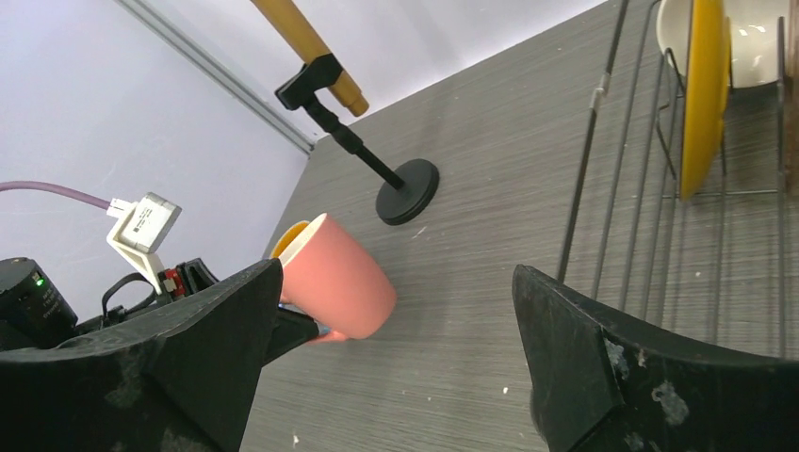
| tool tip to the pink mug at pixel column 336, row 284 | 0.20 m |
